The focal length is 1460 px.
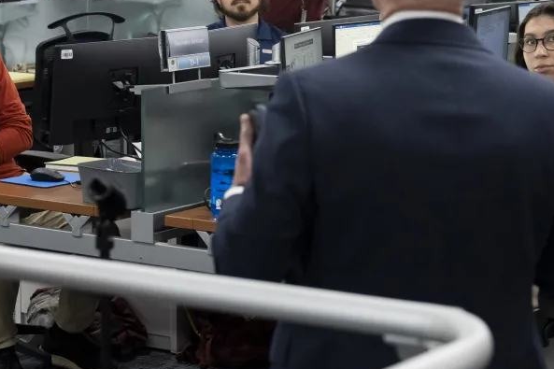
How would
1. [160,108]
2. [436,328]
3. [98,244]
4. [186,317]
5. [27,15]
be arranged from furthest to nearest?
[27,15]
[186,317]
[160,108]
[98,244]
[436,328]

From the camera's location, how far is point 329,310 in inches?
49.5

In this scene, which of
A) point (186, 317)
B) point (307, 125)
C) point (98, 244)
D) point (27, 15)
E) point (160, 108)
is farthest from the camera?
point (27, 15)

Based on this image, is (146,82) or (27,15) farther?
(27,15)

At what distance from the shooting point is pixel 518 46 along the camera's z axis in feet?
12.8

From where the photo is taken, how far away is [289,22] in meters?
6.14

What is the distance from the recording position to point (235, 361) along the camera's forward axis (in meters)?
4.48

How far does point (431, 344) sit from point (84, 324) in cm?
329

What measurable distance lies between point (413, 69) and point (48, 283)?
53cm

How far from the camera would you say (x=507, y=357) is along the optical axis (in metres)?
1.75

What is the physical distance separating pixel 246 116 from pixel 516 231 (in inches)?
14.1

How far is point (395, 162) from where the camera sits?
5.52 feet

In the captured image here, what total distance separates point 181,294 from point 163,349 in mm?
3500

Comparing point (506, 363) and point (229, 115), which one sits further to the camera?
point (229, 115)

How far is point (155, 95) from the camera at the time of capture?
378 cm

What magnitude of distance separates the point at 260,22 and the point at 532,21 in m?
1.64

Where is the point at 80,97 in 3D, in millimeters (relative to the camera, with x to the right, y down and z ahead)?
(-580, -257, 4329)

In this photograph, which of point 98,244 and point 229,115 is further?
point 229,115

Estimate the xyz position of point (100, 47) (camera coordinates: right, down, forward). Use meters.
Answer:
(-0.53, -0.41, 4.37)

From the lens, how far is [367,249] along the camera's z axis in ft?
5.61

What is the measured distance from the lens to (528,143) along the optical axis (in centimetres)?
171

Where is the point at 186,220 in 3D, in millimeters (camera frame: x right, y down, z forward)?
(-236, 95, 3809)

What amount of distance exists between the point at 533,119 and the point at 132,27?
6.23 meters
